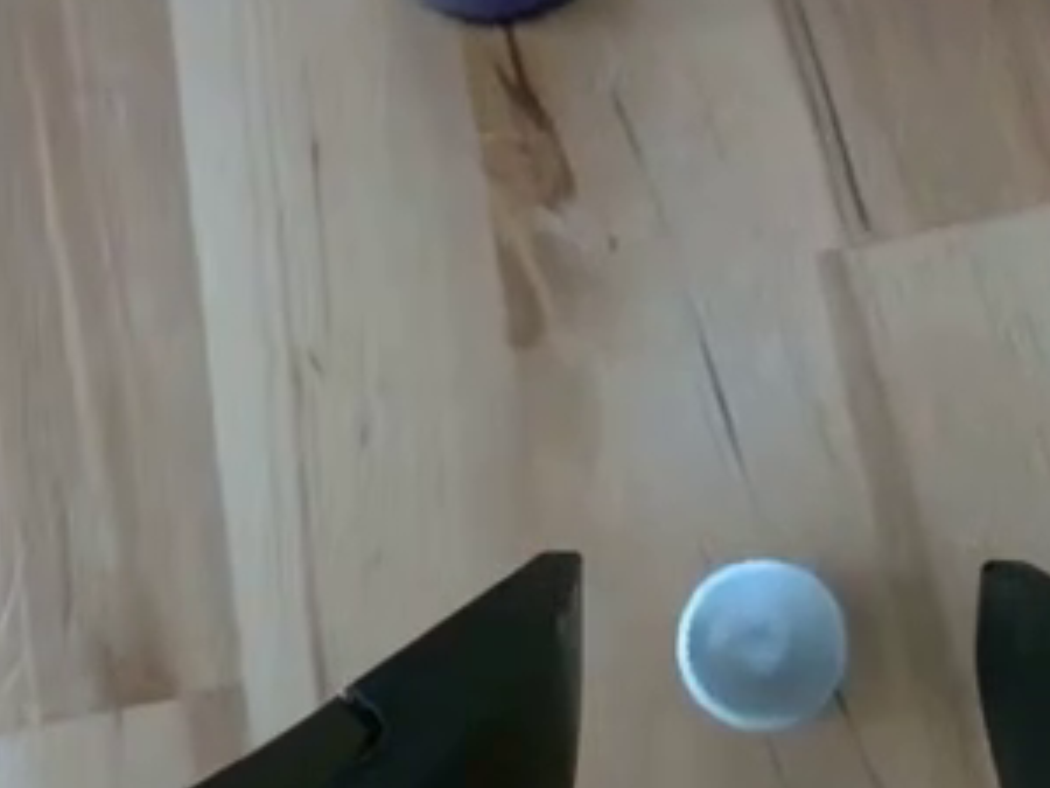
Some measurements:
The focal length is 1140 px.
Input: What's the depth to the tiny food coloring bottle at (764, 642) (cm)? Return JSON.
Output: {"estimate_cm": 11.0}
